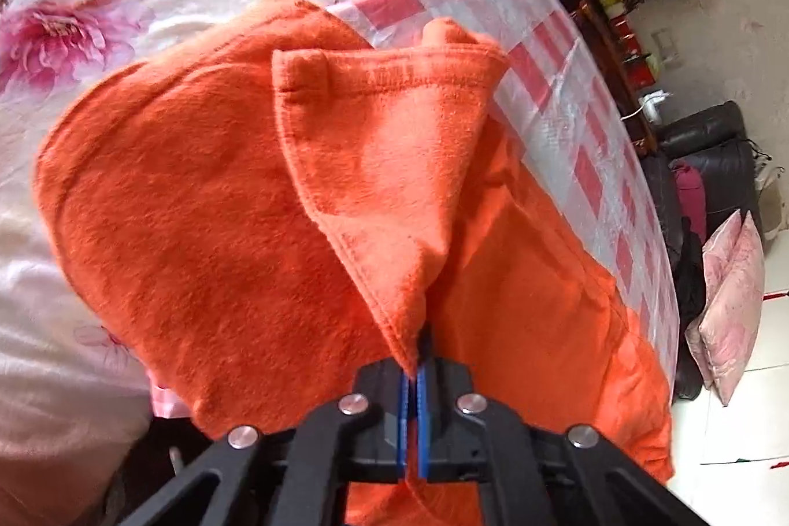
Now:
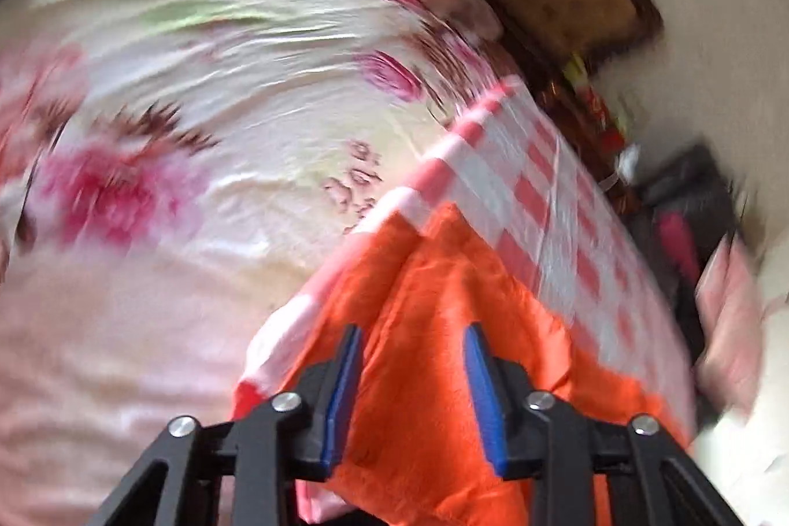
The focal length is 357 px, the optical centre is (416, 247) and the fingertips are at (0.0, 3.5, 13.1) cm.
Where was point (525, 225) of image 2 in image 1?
[514, 91]
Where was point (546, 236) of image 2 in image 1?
[541, 115]
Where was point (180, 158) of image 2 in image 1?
[128, 3]
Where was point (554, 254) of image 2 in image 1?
[547, 138]
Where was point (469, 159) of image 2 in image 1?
[449, 4]
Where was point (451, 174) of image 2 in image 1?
[417, 6]
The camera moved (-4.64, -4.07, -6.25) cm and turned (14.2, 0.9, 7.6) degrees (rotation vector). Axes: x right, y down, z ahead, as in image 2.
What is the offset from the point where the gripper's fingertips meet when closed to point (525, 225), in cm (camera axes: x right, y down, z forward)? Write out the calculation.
In image 1: (514, 91)
Lens distortion: too large to triangulate
Depth ~ 32.6 cm
Right of the camera ~ 10.2 cm
Down from the camera ~ -2.1 cm
From the fingertips = (right, down, depth) - fingertips = (10.2, -2.1, 32.6) - (0.0, 3.5, 13.1) = (10.2, -5.6, 19.5) cm
Is that point where the fingertips would close? no
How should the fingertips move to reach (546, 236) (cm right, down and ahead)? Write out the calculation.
In image 1: (541, 115)
Lens distortion: too large to triangulate
Depth ~ 34.8 cm
Right of the camera ~ 13.3 cm
Down from the camera ~ -1.1 cm
From the fingertips = (right, down, depth) - fingertips = (13.3, -1.1, 34.8) - (0.0, 3.5, 13.1) = (13.3, -4.6, 21.7) cm
Is that point where the fingertips would close? no
